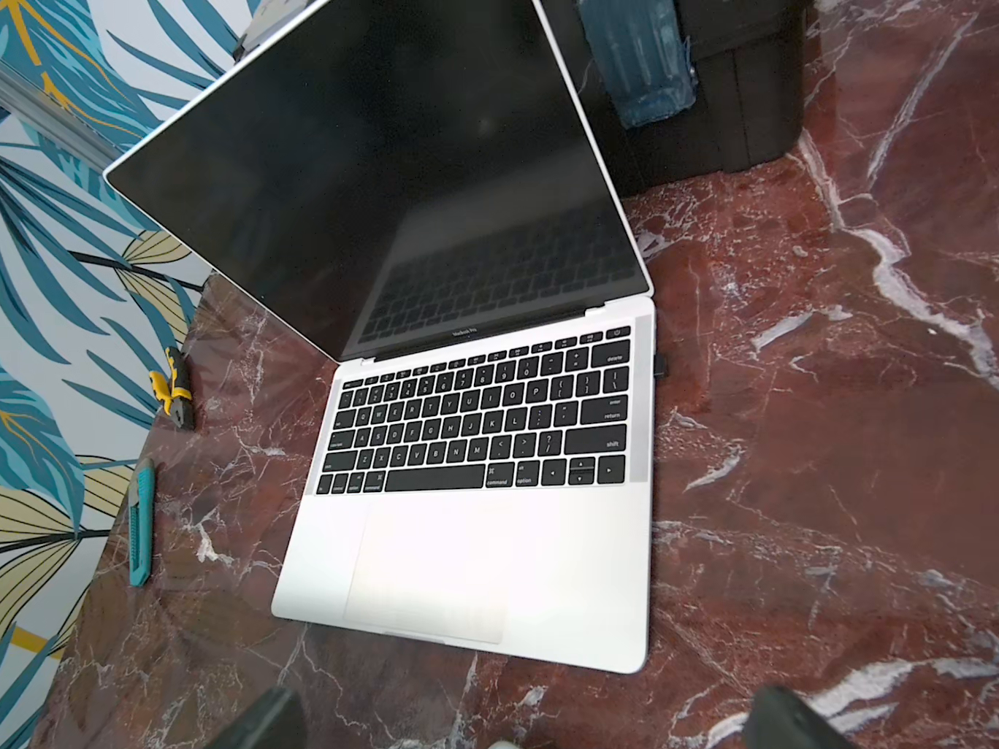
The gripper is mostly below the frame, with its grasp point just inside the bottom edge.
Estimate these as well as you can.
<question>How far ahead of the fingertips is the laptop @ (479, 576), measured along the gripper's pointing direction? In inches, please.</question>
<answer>7.0 inches</answer>
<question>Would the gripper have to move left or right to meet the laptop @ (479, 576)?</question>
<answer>left</answer>
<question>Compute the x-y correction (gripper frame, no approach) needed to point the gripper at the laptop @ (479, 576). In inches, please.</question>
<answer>1.2 inches to the left, then 5.0 inches down</answer>
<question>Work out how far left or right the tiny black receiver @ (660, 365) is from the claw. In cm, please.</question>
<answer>8.2 centimeters to the right</answer>
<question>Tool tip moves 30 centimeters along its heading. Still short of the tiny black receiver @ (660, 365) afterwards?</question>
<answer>no</answer>
